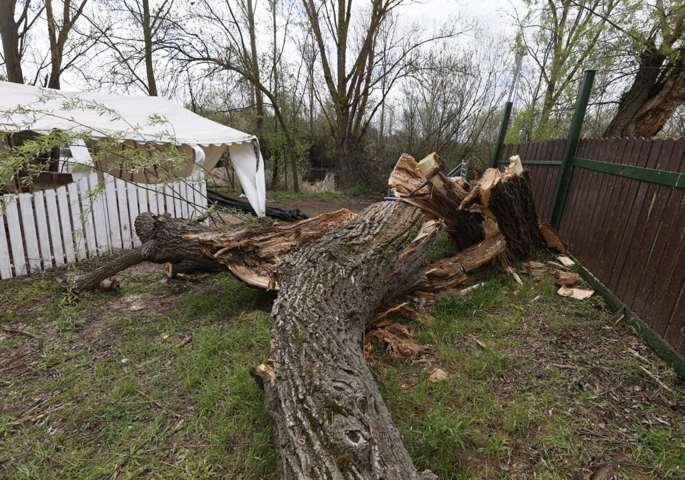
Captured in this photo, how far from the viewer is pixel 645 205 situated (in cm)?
277

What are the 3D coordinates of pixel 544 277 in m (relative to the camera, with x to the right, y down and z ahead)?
(2.25, 0.42, 3.62)

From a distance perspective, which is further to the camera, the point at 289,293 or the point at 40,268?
the point at 40,268

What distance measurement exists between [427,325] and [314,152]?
46.4 ft

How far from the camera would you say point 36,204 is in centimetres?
421

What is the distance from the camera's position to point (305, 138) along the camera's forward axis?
14.3 meters

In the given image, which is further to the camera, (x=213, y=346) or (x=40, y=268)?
(x=40, y=268)

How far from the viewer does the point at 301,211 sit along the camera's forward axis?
30.7 feet

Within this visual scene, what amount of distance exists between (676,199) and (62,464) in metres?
4.25

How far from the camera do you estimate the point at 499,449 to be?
1.71 m

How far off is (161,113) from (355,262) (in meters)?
7.99

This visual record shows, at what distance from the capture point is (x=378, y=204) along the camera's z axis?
12.2 feet

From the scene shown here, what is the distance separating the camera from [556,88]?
10.6 m

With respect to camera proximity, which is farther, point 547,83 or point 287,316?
point 547,83

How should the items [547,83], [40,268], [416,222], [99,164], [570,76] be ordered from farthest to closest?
[547,83], [570,76], [99,164], [40,268], [416,222]

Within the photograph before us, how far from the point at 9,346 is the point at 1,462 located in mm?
1502

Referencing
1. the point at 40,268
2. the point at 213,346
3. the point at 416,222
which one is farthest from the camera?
the point at 40,268

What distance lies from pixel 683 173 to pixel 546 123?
8621 millimetres

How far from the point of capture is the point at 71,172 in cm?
632

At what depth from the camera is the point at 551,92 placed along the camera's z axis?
1034 centimetres

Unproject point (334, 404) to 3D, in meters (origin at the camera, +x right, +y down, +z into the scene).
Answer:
(-0.03, 0.74, 1.45)

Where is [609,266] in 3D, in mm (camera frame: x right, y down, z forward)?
(2589, 257, 3150)

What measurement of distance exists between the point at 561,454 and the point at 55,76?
14193 millimetres
